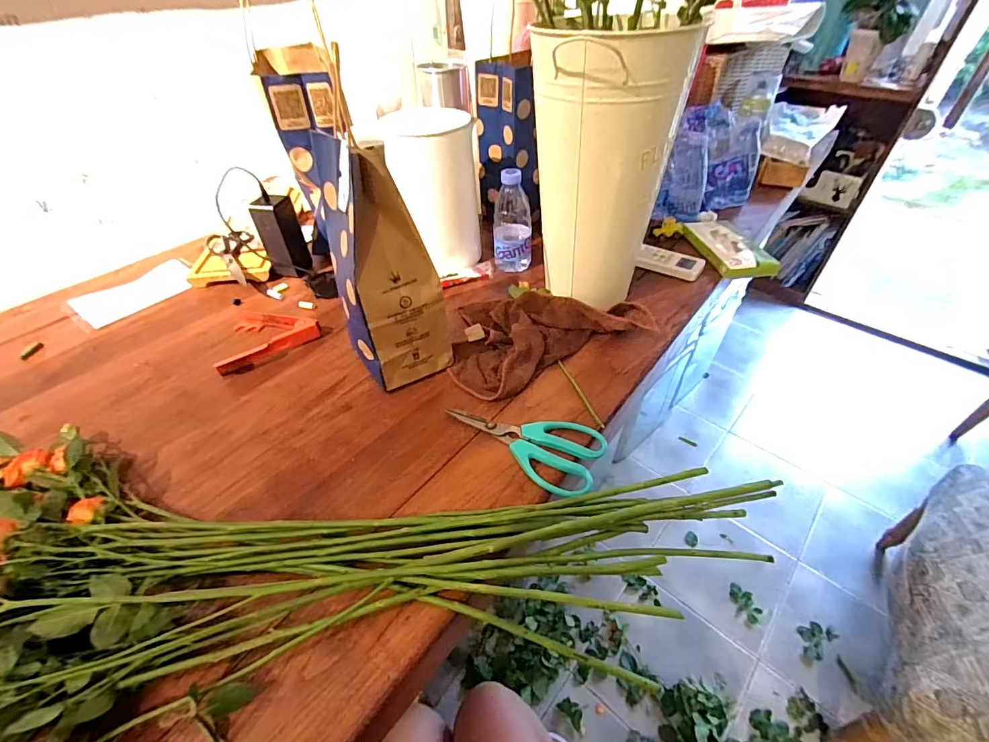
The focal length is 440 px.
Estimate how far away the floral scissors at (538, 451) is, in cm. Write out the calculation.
Edges: (449, 415), (599, 432)
Real span across the view ≈ 16.9 cm
Span in the image = sqrt((599 - 449)^2 + (432 - 415)^2) = 151 px
Distance from the camera = focal length * real span / span in the image = 440 * 16.9 / 151 = 49.2 cm
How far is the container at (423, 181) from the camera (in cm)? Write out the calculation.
Edges: (416, 106), (460, 273)
Real span across the view ≈ 28.2 cm
Span in the image = sqrt((460 - 416)^2 + (273 - 106)^2) = 173 px
Distance from the camera = focal length * real span / span in the image = 440 * 28.2 / 173 = 71.7 cm
